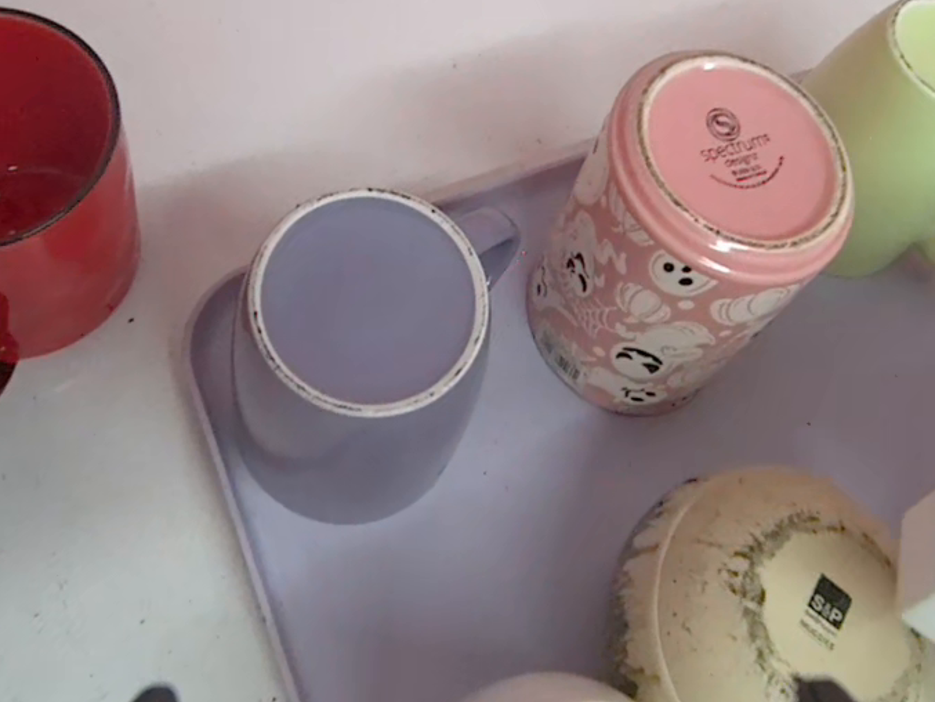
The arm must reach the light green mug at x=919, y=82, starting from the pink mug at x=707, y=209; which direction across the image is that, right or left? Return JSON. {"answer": "right"}
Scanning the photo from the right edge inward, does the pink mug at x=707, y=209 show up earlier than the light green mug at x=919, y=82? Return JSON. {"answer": "no"}
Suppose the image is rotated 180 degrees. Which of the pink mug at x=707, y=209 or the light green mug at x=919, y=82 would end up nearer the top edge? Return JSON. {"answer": "the pink mug"}
